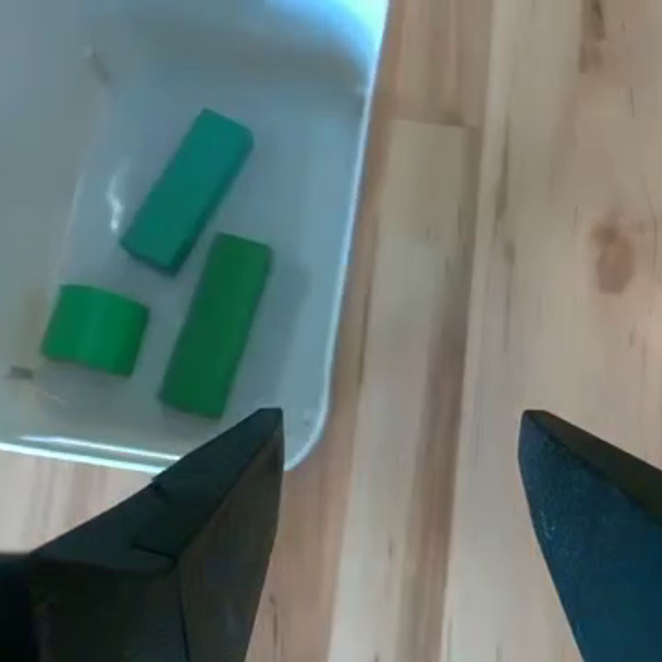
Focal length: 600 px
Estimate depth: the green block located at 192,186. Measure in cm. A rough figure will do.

About 26cm.

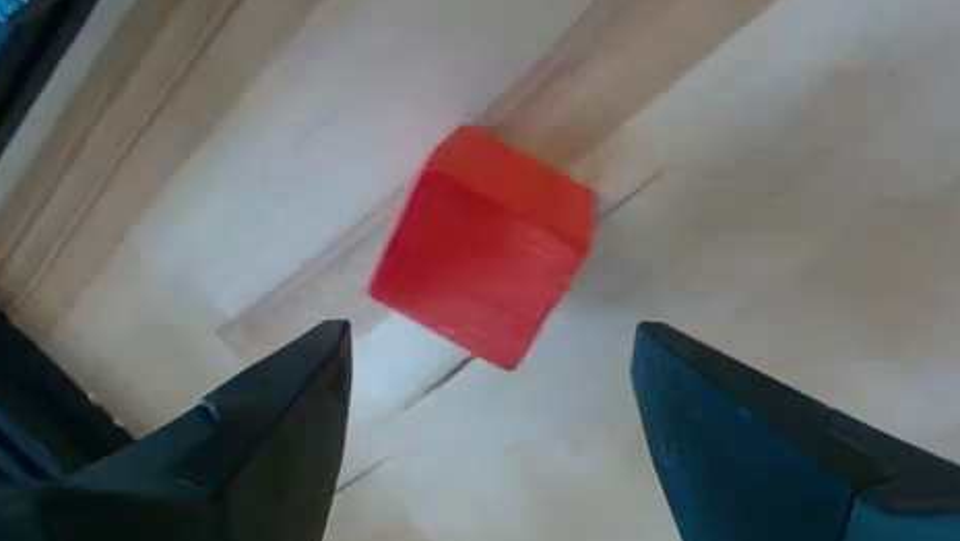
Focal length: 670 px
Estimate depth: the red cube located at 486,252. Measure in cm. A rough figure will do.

About 11cm.

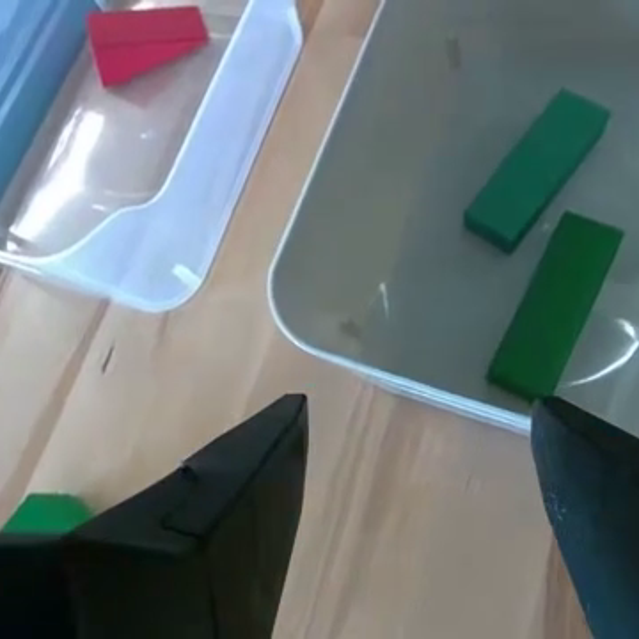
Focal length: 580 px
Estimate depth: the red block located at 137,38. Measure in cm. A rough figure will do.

About 31cm.

